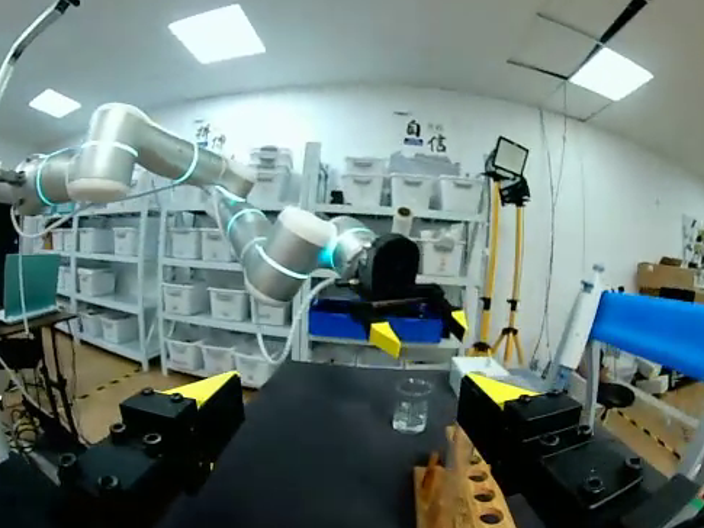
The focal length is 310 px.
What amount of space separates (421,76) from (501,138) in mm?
1121

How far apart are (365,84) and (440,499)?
287.2 centimetres

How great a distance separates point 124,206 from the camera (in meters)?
2.084

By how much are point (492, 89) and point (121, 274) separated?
161.44 inches

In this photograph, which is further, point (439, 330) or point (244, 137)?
point (244, 137)

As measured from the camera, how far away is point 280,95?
2.493 meters

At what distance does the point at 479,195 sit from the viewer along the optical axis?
6.093ft

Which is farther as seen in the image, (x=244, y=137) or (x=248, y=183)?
(x=244, y=137)

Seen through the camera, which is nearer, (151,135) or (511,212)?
(151,135)

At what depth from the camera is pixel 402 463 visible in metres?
0.369

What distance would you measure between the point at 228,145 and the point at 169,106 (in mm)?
1079

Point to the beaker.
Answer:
(411, 406)

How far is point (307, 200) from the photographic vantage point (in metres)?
1.933

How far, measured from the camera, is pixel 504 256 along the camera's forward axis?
2.306 m

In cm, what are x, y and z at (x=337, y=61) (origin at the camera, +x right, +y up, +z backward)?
(-11.9, 164.7, -210.1)

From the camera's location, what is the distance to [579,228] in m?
2.270

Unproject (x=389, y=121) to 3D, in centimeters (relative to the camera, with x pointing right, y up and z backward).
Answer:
(32.1, 122.5, -241.4)

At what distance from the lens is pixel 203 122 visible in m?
2.560
